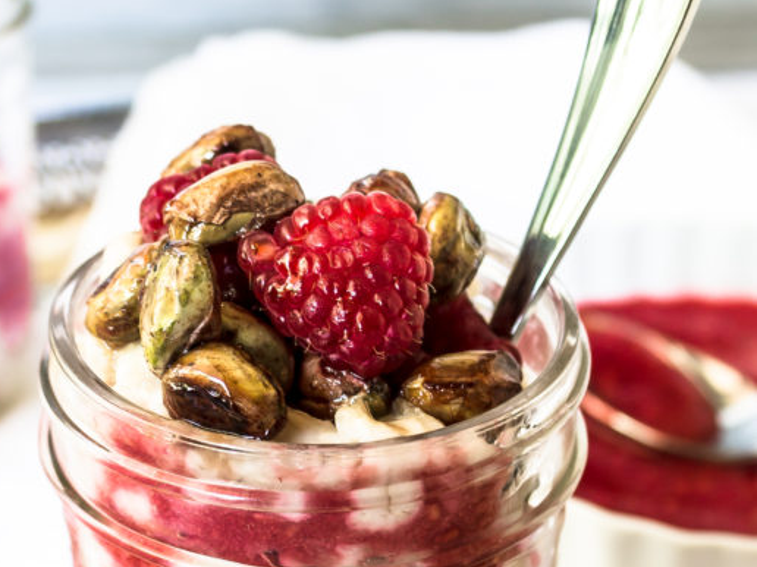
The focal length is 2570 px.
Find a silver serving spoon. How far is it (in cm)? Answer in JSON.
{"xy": [615, 75], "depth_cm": 34.2}
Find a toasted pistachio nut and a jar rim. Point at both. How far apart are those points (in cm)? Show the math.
Toasted pistachio nut: pixel (232, 202), depth ≈ 32.8 cm
Jar rim: pixel (487, 424), depth ≈ 31.4 cm
Gap in the image plane ≈ 4.2 cm
Depth gap = 32.8 − 31.4 = 1.4 cm
Distance = √(gap in the image plane² + depth gap²) = √(4.2² + 1.4²) = 4.4 cm
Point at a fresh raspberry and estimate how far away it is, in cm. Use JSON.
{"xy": [345, 279], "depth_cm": 31.1}
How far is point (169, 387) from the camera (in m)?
0.317
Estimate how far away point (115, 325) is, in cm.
33.1
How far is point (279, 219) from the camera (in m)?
0.333
